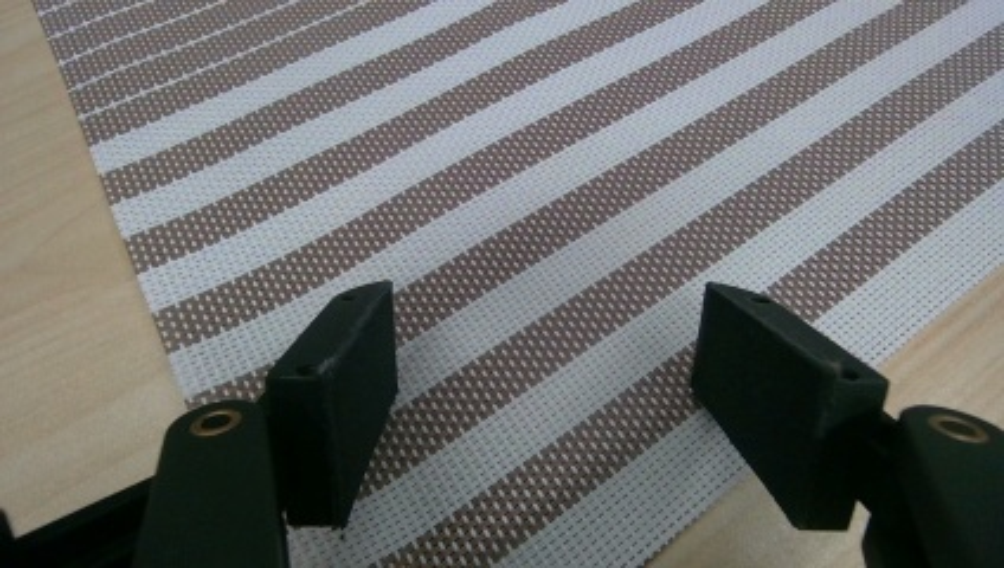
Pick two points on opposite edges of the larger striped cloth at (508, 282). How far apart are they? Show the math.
Real span ≈ 19.5 cm
Edges: (140, 282), (976, 282)
Span in the image = 976 - 140 = 836 px
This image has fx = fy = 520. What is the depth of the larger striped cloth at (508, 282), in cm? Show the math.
Depth = focal length * real span / span in the image = 520 * 19.5 / 836 = 12.1 cm
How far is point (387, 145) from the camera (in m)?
0.136
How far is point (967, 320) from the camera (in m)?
0.115
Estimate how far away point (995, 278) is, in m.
0.119
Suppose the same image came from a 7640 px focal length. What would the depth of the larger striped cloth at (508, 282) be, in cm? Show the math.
Depth = focal length * real span / span in the image = 7640 * 19.5 / 836 = 178.2 cm
